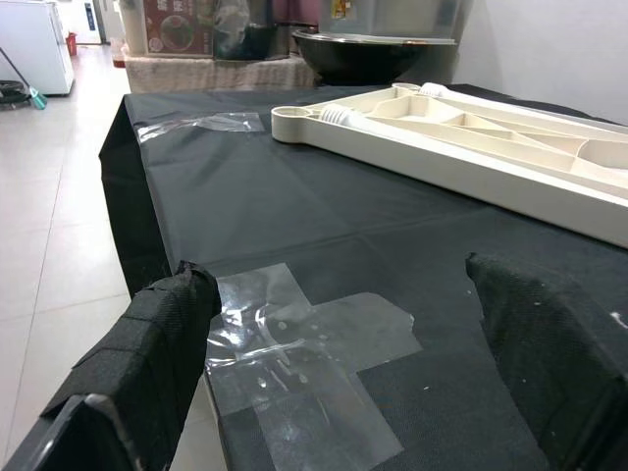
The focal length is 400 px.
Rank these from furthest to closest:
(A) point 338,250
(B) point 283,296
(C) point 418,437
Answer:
(A) point 338,250 > (B) point 283,296 > (C) point 418,437

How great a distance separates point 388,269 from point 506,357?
0.697ft

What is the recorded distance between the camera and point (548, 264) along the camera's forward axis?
0.32 meters

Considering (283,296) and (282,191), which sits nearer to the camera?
(283,296)

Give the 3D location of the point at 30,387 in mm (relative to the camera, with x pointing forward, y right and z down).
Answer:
(946, -708, 364)

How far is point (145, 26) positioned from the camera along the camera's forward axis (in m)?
1.07

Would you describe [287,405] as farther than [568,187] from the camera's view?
No

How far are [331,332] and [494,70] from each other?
0.97m

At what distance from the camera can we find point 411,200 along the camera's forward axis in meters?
0.41

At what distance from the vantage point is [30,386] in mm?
948

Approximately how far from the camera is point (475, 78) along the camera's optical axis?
3.421 feet

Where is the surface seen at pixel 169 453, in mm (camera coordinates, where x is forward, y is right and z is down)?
(76, -30, 42)

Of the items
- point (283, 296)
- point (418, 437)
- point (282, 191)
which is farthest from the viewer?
point (282, 191)

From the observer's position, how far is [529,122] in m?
0.60

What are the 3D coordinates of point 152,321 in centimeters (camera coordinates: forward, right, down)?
(7.2, -3.2, 1.6)

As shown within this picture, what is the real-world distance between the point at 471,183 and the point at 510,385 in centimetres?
35.8

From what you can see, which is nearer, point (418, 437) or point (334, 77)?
point (418, 437)

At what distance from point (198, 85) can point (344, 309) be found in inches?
43.26

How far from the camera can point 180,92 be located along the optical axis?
735mm

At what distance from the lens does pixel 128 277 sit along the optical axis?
90.0 cm

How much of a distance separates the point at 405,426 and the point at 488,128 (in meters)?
0.51

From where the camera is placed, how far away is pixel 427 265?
0.31 m

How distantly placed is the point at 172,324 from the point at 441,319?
209 millimetres
